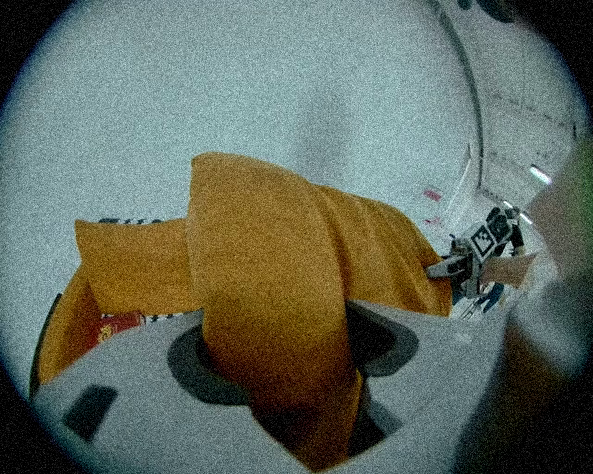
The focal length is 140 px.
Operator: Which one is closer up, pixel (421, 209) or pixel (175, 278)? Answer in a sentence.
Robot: The closer one is pixel (175, 278).
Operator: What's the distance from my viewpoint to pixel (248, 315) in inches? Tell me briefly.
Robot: Maybe 2.2 in.
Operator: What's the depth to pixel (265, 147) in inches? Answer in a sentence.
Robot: I'd estimate 18.9 in.
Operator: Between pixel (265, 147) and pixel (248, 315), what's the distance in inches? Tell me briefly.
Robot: 22.5 in or so.
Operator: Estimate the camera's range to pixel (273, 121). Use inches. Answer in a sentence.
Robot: Its depth is about 17.2 in.
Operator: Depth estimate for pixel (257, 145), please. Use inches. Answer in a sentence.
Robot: It's roughly 18.3 in from the lens.
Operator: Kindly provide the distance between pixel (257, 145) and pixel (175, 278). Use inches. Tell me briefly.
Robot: ~22.4 in
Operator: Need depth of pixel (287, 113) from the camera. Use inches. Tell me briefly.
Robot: Roughly 17.1 in.
